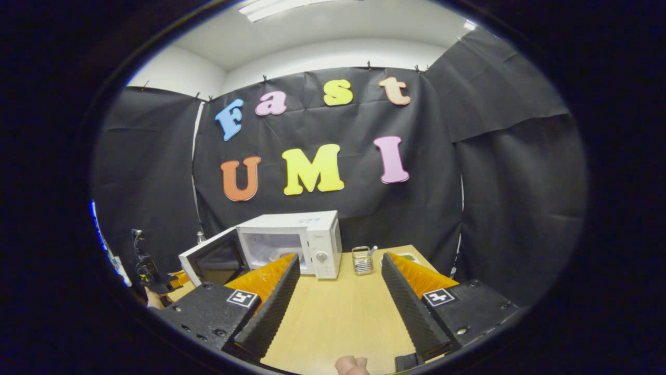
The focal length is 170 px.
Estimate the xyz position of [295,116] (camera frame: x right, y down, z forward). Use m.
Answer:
(-0.238, -0.522, 0.920)

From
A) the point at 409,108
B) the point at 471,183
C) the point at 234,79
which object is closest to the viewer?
the point at 471,183

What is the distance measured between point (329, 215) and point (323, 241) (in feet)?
0.68

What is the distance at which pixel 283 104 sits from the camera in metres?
0.92

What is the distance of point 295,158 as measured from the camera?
3.049ft

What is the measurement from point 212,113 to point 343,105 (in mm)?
1033

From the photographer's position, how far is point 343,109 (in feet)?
2.94

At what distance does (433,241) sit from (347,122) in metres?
0.99

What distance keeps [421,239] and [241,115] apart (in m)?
1.51

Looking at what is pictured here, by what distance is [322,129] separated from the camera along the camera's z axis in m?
0.92

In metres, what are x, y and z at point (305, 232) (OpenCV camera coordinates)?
(-0.097, 0.159, 0.553)

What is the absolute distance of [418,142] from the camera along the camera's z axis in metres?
0.87

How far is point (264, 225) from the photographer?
2.007ft

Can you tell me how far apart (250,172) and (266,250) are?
21.28 inches

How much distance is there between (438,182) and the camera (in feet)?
2.84

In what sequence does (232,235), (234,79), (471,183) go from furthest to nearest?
(234,79) → (471,183) → (232,235)

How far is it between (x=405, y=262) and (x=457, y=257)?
1152mm

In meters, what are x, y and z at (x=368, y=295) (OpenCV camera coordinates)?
(0.110, 0.369, 0.421)

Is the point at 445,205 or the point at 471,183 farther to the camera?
the point at 445,205

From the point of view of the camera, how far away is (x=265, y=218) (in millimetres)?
762

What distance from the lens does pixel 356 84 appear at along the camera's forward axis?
0.89 meters

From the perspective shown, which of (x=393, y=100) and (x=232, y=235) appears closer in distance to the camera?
(x=232, y=235)
